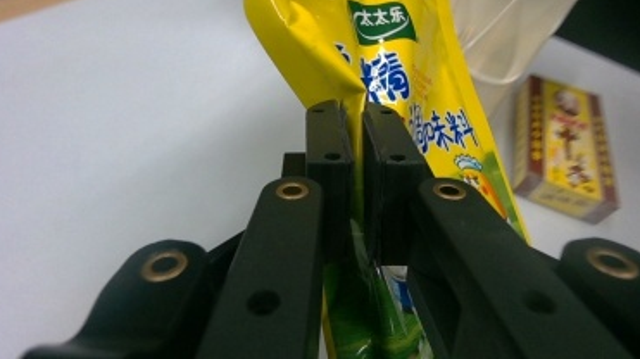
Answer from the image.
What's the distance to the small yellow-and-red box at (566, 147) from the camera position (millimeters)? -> 263 millimeters.
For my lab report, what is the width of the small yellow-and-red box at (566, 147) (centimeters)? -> 7 centimeters.
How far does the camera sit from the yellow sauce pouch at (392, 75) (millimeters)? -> 134 millimeters.
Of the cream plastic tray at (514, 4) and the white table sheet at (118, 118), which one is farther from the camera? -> The cream plastic tray.
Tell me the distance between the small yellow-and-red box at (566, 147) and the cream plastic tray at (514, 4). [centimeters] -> 13 centimeters.
